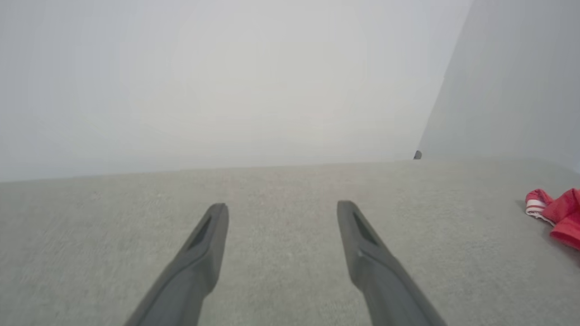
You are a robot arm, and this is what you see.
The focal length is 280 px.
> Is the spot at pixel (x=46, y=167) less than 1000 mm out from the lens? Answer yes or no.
yes
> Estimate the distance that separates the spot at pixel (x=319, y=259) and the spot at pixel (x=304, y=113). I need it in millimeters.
393 mm
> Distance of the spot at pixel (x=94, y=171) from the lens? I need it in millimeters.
492 mm
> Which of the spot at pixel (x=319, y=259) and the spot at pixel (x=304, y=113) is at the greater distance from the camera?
the spot at pixel (x=304, y=113)
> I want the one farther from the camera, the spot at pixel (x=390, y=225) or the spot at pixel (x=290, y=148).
the spot at pixel (x=290, y=148)
